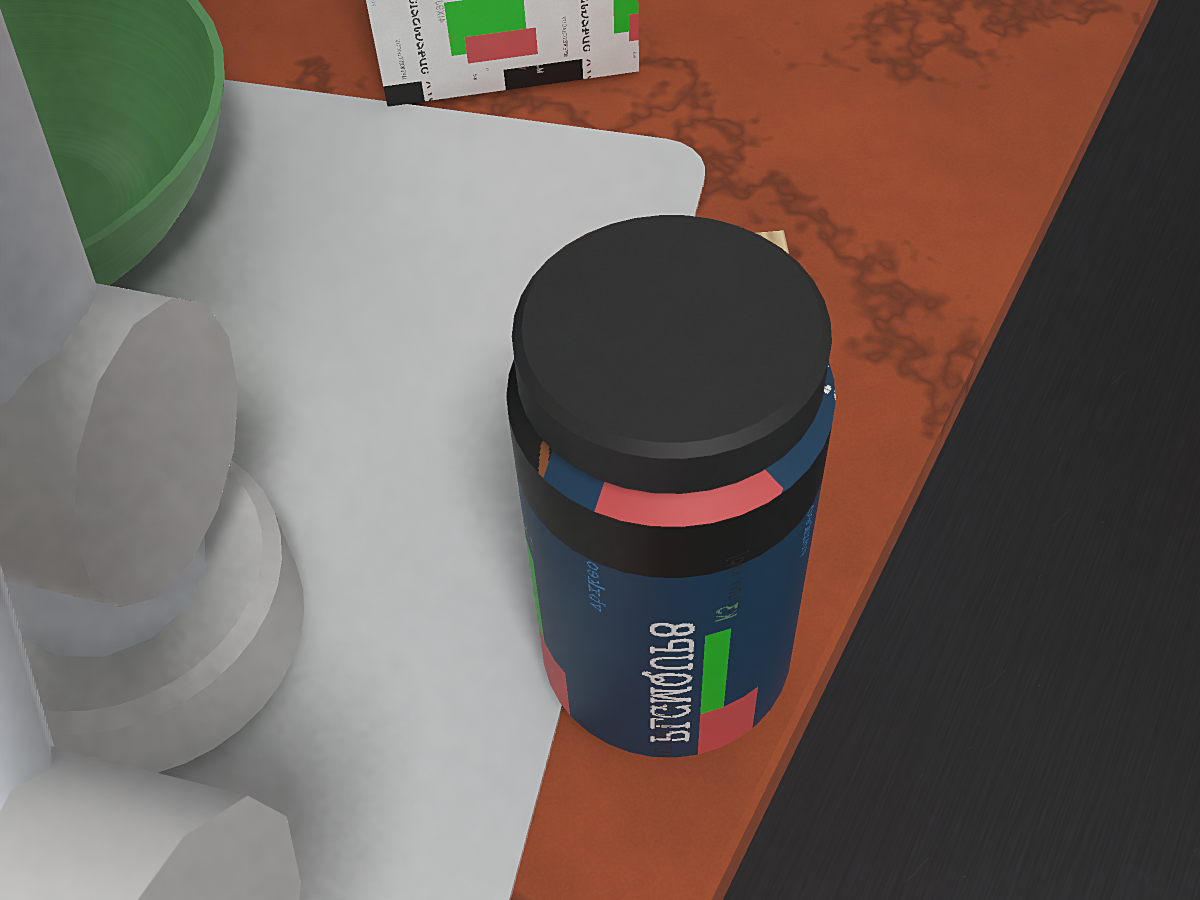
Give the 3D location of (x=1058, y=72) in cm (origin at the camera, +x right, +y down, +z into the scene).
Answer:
(16.5, -13.6, 49.5)

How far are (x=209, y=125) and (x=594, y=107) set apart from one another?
5.68 inches

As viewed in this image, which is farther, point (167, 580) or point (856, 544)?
point (856, 544)

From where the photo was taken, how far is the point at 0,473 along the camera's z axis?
0.26m

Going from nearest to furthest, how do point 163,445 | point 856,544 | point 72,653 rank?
point 163,445 → point 72,653 → point 856,544

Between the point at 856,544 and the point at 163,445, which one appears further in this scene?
the point at 856,544

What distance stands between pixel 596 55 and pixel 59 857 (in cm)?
40.3

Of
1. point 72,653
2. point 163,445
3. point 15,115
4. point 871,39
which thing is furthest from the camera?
point 871,39

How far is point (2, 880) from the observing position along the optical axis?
0.428 ft

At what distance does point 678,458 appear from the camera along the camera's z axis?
0.785ft

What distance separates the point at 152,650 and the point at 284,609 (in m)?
0.04

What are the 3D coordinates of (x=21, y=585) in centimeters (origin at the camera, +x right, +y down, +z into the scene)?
(-12.7, 3.0, 30.1)

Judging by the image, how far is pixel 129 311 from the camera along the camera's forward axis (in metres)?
0.27

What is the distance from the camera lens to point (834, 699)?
1.22m

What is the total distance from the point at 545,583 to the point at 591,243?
0.252 feet

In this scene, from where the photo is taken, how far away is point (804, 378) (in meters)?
0.25

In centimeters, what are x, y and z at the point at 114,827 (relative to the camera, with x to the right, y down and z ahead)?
(-4.9, 3.8, 13.7)

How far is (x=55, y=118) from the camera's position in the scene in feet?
1.58

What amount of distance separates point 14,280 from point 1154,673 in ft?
3.84

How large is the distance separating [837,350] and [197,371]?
0.21 m

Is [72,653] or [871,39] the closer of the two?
[72,653]

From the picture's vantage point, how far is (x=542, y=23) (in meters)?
0.47

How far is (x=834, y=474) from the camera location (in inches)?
15.60
